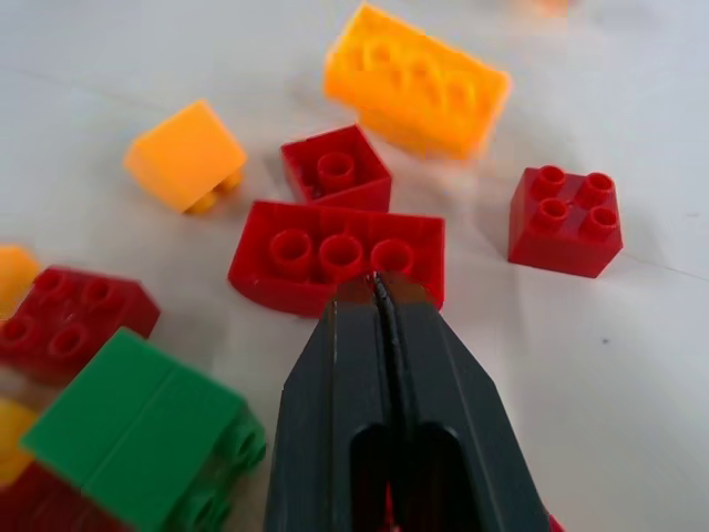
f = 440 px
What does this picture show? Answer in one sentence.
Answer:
It shows red, yellow-orange and green toy building bricks scattered on a pale surface, with a dark gripper reaching in from the bottom.
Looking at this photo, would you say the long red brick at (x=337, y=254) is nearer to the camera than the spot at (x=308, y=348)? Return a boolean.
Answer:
False
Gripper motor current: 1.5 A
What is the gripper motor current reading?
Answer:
The gripper motor current is 1.5 A.
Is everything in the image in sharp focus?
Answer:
No, several things are blurry, including the yellow-orange bricks near the top and the bricks at the lower left.
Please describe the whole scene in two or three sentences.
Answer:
Toy building bricks lie on a pale, mostly plain surface. Red bricks are near the middle, on the right and at the left, with yellow-orange ones toward the top and left edge and a green one at the lower left. A dark gripper comes up from the bottom, its tip by a red brick with a curved underside.
